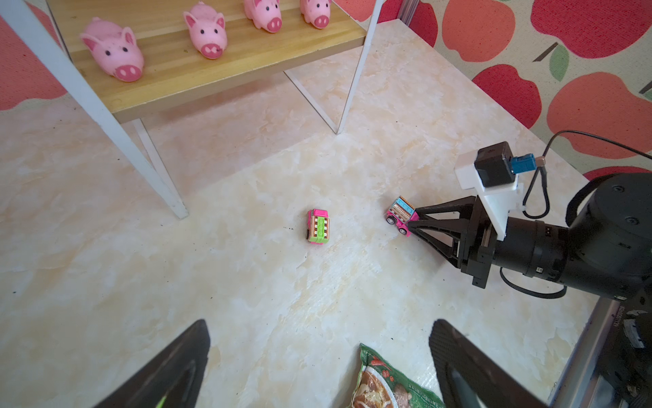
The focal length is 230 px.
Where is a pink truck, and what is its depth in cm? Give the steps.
Position in the image: (401, 213)
Edges: (396, 226), (411, 206)
Size in pixels = √((411 − 396)² + (226 − 206)²) = 25 px
Real size ≈ 3.6 cm
Distance from the camera = focal length × real size ÷ size in pixels = 230 × 3.6 ÷ 25 = 33.1 cm
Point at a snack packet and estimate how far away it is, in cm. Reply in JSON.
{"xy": [383, 388], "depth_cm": 24.5}
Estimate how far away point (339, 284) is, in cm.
30.5
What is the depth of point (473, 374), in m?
0.069
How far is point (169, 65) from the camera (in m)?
0.206
